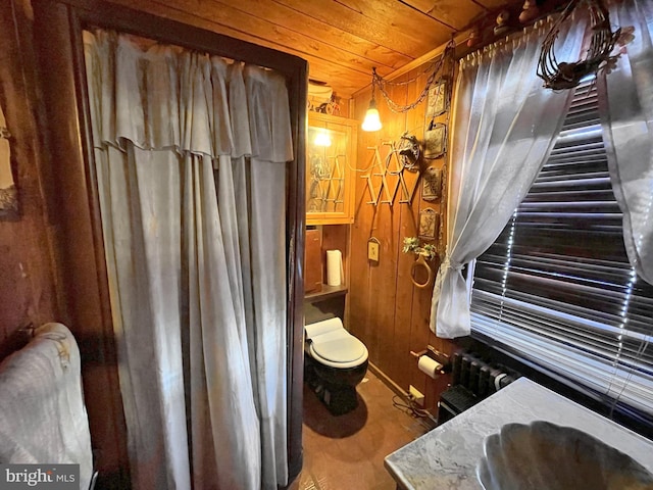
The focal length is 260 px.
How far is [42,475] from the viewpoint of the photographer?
59cm

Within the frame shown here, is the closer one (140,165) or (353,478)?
(140,165)

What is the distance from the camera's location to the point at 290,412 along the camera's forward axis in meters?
1.33

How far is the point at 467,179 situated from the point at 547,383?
1.04 meters

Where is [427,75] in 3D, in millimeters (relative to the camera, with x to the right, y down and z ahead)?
(643, -1086, 1638)

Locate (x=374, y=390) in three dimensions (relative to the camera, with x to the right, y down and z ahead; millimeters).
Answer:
(399, 1196, 2107)

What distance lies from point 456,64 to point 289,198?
4.06ft

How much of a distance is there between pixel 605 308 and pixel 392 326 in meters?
1.23

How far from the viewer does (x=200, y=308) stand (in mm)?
1024

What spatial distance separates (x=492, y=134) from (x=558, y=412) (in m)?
1.19

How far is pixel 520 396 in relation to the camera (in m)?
1.01

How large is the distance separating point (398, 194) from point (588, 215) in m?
1.03

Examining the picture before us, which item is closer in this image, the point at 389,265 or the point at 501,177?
the point at 501,177

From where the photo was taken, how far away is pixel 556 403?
38.2 inches

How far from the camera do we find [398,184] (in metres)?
1.88

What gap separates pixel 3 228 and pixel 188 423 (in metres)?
0.97

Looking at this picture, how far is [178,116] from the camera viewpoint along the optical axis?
3.07ft

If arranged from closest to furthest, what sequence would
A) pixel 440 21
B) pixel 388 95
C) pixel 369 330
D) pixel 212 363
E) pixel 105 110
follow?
pixel 105 110
pixel 212 363
pixel 440 21
pixel 388 95
pixel 369 330

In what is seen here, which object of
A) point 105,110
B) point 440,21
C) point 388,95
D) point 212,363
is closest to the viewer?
point 105,110

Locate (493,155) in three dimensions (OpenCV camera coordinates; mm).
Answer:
(814, -435, 1249)

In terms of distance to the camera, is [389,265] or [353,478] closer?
[353,478]

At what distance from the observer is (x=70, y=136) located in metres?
0.81

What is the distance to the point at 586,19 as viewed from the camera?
3.04 feet
